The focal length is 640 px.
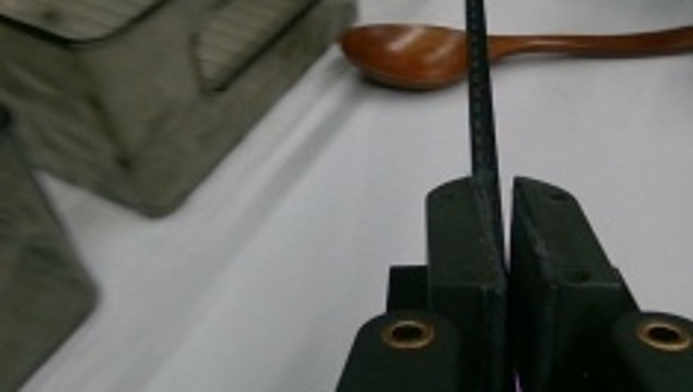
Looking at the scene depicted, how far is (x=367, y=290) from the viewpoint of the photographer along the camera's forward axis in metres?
0.21

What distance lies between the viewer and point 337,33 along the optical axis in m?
0.30

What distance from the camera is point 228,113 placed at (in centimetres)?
24.7

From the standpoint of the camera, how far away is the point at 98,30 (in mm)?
324

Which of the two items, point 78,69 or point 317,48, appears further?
point 317,48

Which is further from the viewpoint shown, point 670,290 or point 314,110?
point 314,110

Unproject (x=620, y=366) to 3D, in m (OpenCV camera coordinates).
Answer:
(0.027, 0.017, 0.061)

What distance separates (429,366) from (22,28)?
0.17m

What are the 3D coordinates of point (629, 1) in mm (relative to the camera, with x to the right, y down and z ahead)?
(151, -104, 322)

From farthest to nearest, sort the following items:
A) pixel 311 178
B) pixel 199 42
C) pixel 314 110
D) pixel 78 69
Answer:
pixel 314 110 > pixel 311 178 > pixel 199 42 > pixel 78 69

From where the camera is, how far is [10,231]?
0.578 feet

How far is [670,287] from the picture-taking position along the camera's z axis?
206 millimetres

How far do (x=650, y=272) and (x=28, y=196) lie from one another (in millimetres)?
192

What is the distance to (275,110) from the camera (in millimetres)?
275

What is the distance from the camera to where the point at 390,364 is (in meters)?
0.06

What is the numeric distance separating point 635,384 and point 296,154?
209 mm
